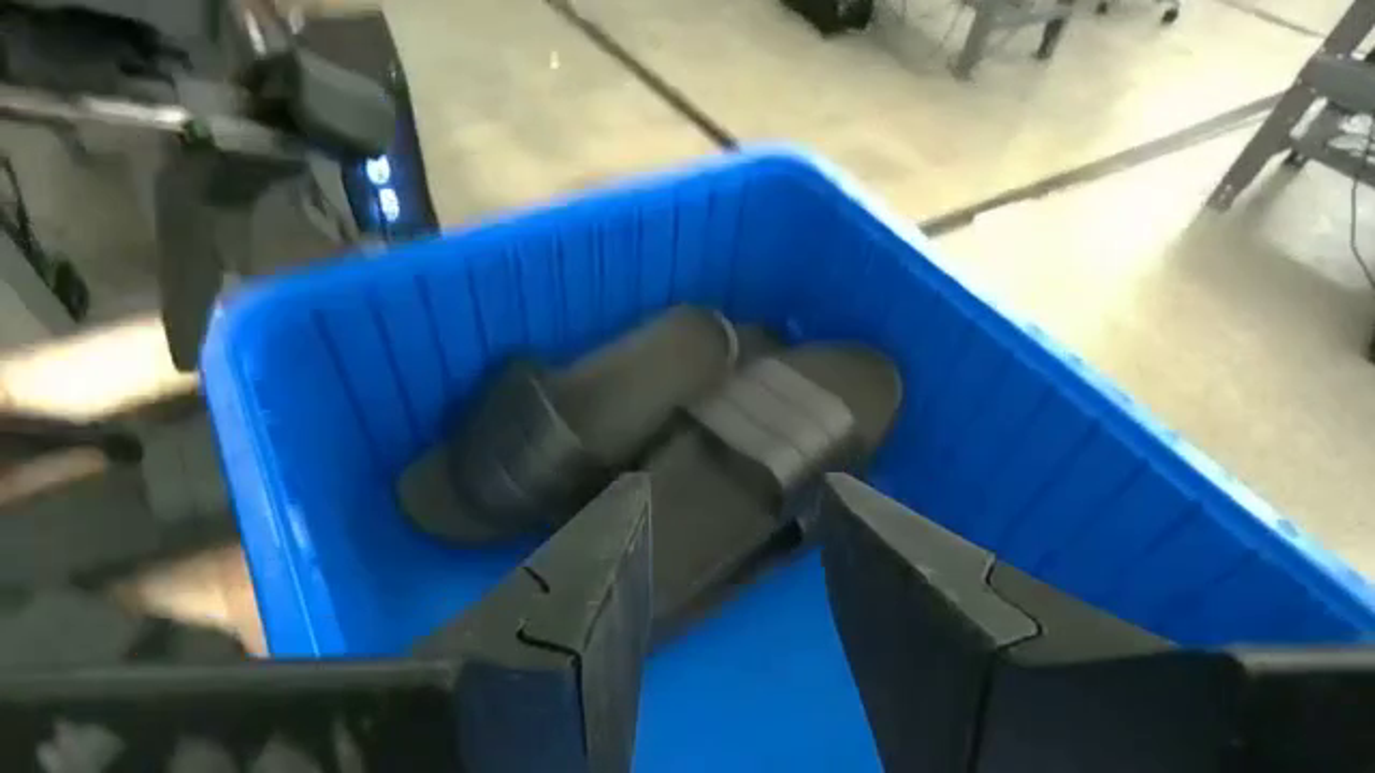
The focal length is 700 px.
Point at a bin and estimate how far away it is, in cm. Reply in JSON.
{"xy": [355, 344], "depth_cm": 44.6}
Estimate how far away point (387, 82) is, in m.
1.720
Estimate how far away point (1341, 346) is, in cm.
211.2
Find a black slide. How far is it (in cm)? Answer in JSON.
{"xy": [555, 430], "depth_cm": 47.3}
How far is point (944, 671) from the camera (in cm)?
7.0
